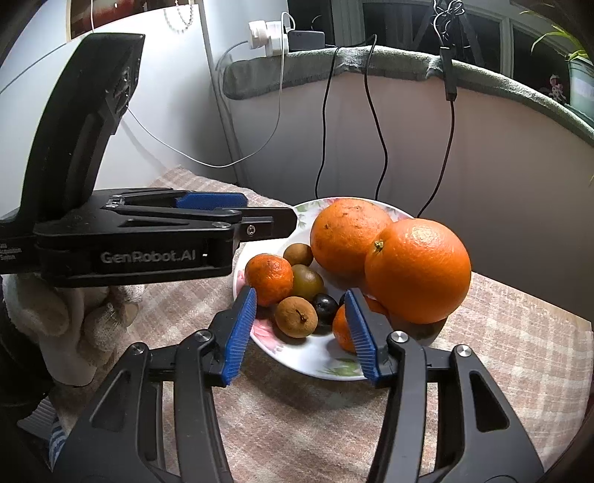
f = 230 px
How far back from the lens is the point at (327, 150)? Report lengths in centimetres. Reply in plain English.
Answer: The camera is separated from the point at (327, 150) by 36.9cm.
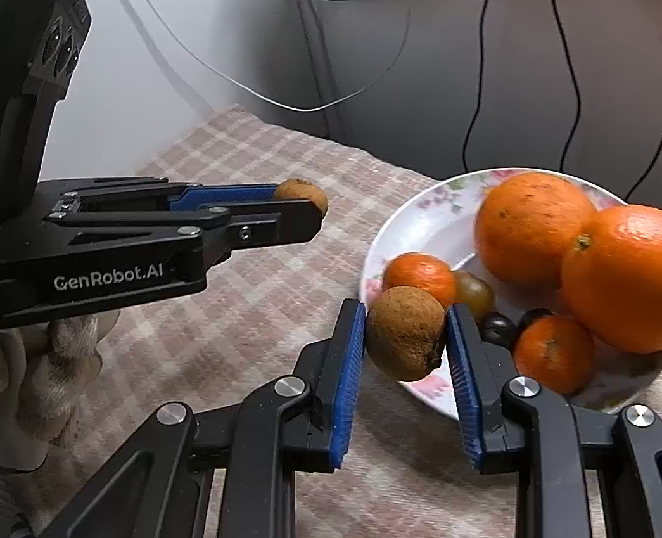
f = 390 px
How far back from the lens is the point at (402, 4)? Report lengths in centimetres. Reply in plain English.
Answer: The camera is separated from the point at (402, 4) by 35.2cm.
